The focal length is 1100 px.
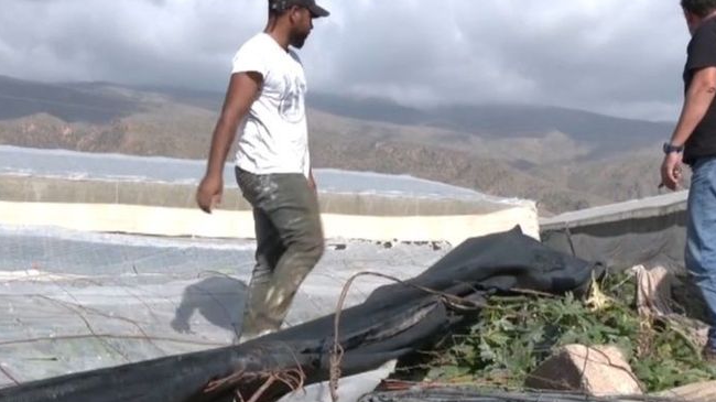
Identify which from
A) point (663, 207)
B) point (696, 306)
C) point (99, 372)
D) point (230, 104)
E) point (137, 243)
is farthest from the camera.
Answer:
point (663, 207)

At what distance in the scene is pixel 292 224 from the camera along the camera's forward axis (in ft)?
13.4

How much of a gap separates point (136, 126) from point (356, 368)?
130 ft

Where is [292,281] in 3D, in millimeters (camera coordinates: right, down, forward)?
(-242, 297, 4056)

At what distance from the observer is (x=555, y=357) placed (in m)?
3.39

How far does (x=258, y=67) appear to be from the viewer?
406cm

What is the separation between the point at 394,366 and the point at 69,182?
6.78 meters

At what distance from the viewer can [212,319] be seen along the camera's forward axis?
4551mm

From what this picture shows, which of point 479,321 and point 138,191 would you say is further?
point 138,191

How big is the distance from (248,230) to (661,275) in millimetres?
6007

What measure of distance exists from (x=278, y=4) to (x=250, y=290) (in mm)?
1094

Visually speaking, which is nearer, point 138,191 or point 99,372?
point 99,372

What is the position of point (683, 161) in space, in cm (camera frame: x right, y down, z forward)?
(126, -15, 424)

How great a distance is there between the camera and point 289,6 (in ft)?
13.8

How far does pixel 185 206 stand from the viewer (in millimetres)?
10224

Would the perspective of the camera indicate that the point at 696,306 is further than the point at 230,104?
Yes

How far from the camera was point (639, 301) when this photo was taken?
4678mm

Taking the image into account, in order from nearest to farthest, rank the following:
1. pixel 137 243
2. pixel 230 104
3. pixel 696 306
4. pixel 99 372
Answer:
pixel 99 372 → pixel 230 104 → pixel 696 306 → pixel 137 243

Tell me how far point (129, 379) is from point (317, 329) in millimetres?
997

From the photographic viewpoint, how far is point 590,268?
15.0 ft

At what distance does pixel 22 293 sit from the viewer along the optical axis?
442cm

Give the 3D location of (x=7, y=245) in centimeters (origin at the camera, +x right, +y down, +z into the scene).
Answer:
(-220, 28, 692)

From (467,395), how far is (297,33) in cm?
172
